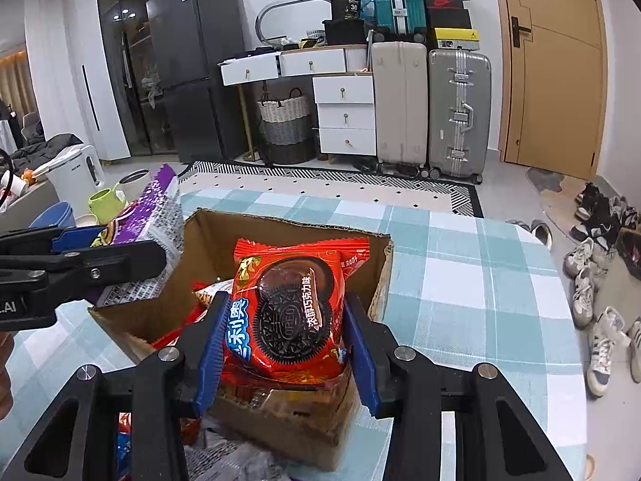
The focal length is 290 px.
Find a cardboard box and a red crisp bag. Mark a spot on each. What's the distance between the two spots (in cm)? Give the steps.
Cardboard box: at (299, 425), depth ≈ 12.3 cm
Red crisp bag: at (284, 330), depth ≈ 10.2 cm
Gap in the image plane ≈ 6.4 cm
Depth gap = 12.3 - 10.2 = 2.1 cm
Straight-line distance = sqrt(gap in the image plane^2 + depth gap^2) = sqrt(6.4^2 + 2.1^2) = 6.7 cm
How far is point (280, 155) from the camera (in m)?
2.394
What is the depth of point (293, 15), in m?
2.186
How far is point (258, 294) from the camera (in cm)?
11.3
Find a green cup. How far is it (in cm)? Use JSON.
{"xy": [106, 205], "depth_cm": 83.5}
